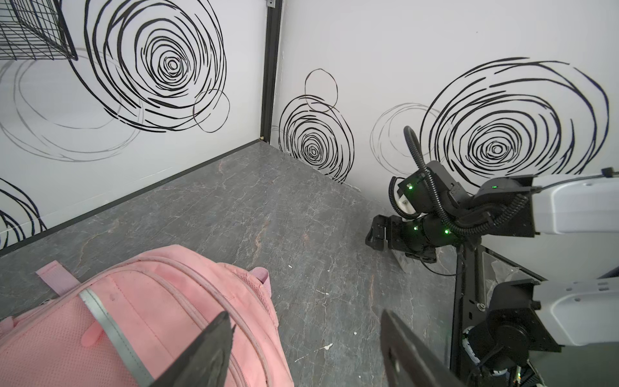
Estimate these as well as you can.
I'd like the distance from the camera to pixel (447, 366). Roughly 36.6 centimetres.
Identify whichever of pixel (137, 236) and pixel (342, 371) lies farther from the camera. Pixel (137, 236).
Pixel (350, 176) and pixel (271, 179): which is further from the camera? Pixel (350, 176).
Work out whether pixel (361, 227) or pixel (544, 295) is the more distant one. Pixel (361, 227).
Please give distance of pixel (137, 236) from pixel (271, 179). Roughly 33.9 centimetres.
I want to know how far pixel (342, 371) is from pixel (544, 295). Roughly 29.8 centimetres.
In the actual world, pixel (447, 366) is how far from pixel (350, 176)? Roughly 51.4 centimetres.
